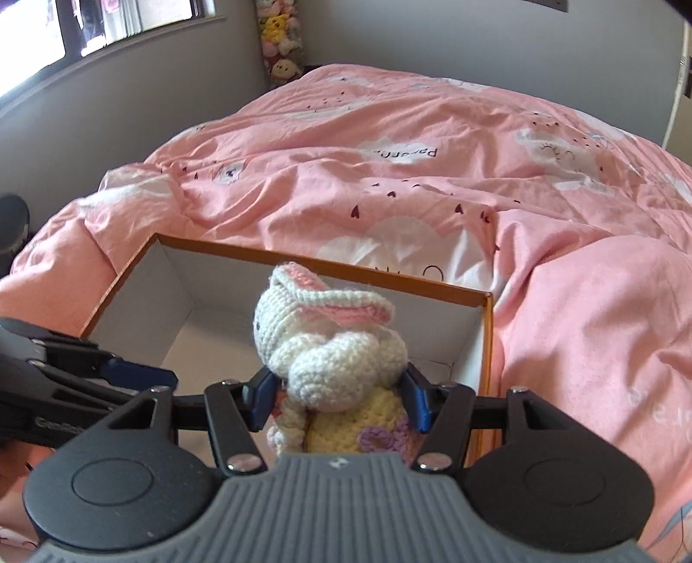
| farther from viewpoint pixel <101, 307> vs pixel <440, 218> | Pixel <440, 218>. |
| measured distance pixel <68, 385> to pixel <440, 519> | 15 cm. |
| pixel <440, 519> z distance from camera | 4 cm. |
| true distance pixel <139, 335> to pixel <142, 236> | 15 cm. |
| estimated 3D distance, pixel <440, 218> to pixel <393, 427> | 27 cm. |
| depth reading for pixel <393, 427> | 11 cm. |
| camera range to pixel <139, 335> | 27 cm. |
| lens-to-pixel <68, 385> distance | 10 cm. |
